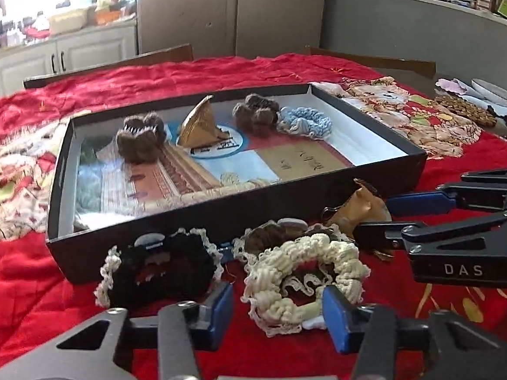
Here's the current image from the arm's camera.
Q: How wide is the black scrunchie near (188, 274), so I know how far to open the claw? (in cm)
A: 3.4
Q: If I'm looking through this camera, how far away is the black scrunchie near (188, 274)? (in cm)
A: 18.4
